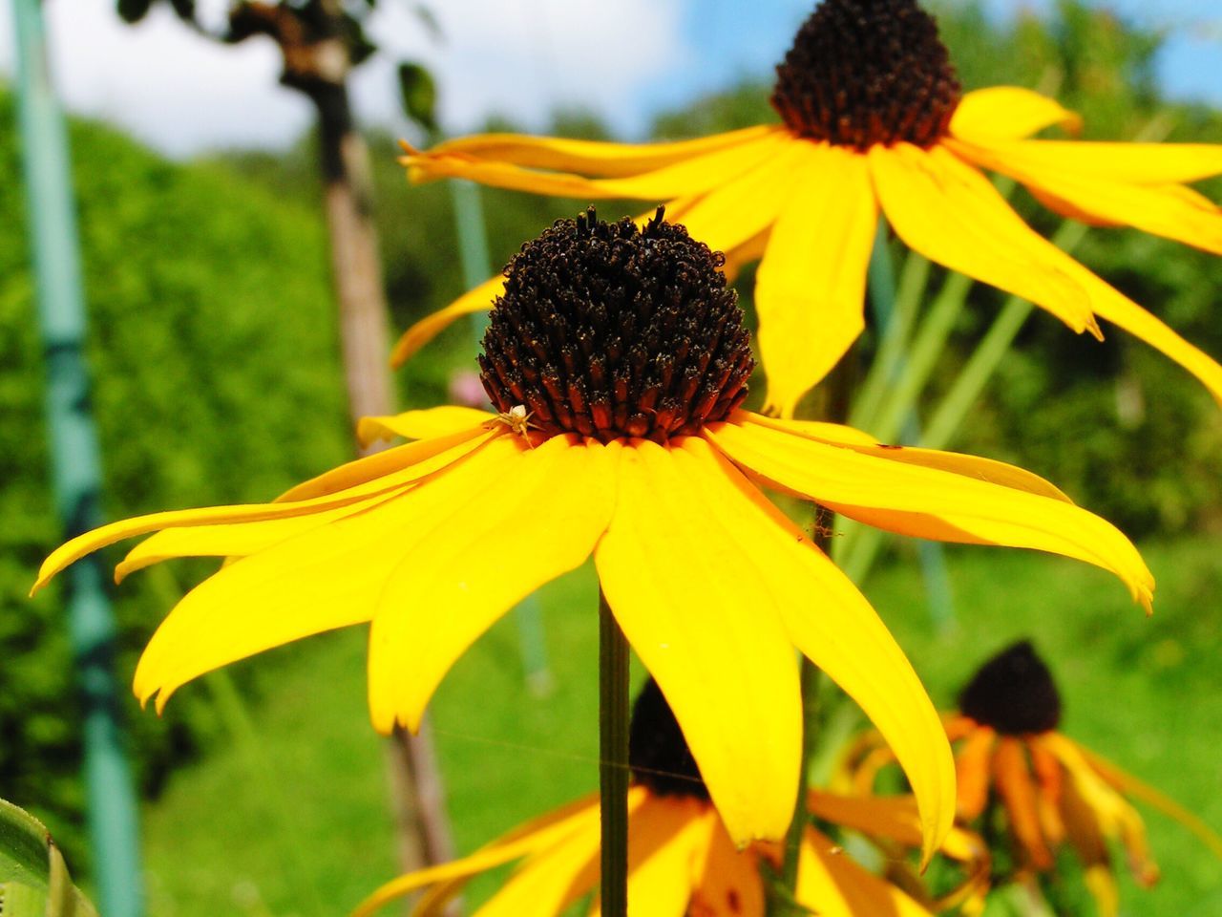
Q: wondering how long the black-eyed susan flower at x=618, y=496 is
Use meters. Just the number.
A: 0.076
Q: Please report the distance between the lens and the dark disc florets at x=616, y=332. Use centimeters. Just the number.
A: 14.9
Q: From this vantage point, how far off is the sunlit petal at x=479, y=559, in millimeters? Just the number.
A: 125
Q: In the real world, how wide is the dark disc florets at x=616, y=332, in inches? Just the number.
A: 0.7
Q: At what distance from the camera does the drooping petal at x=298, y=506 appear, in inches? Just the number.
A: 5.6
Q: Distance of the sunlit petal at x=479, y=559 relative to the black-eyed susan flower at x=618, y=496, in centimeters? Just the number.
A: 1.6
